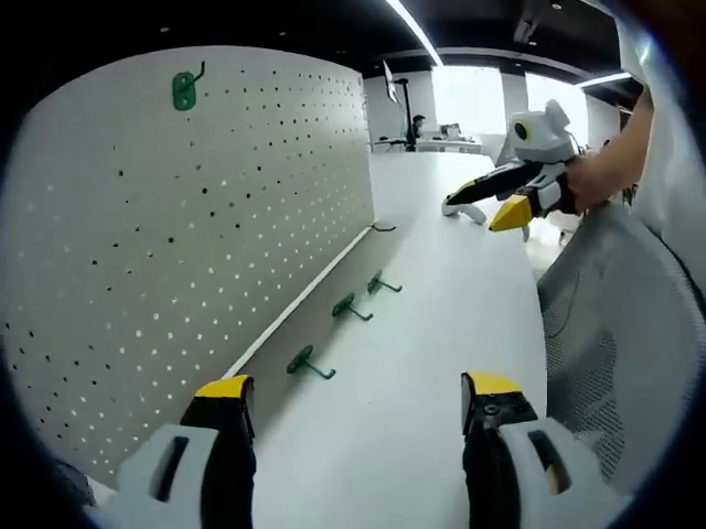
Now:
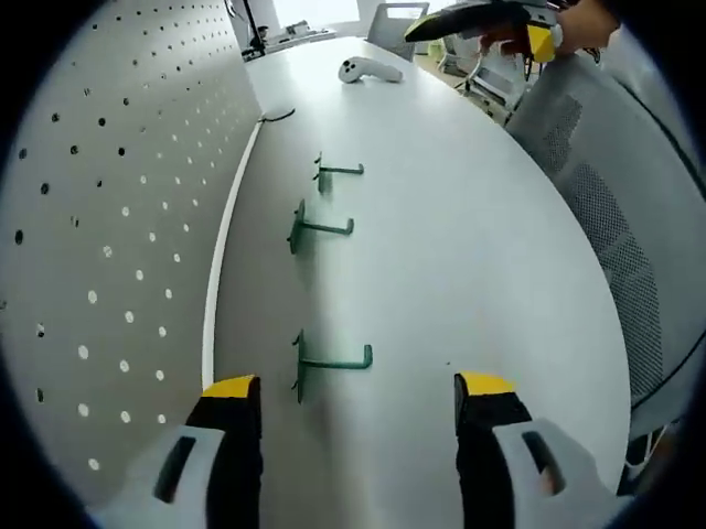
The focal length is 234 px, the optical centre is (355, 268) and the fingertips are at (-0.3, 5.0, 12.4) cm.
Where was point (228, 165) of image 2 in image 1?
[329, 251]
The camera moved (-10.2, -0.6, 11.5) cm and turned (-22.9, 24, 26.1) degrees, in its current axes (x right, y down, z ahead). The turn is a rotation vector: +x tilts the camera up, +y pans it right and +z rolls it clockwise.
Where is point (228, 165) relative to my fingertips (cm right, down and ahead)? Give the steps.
In image 1: (329, 251)
Lens distortion: too large to triangulate
Depth ≈ 20.4 cm
Right of the camera ≈ -13.5 cm
Down from the camera ≈ -10.9 cm
From the fingertips = (right, down, depth) − fingertips = (-13.5, -10.9, 20.4) − (-0.3, 5.0, 12.4) = (-13.2, -15.9, 8.0) cm
Between the fingers? no
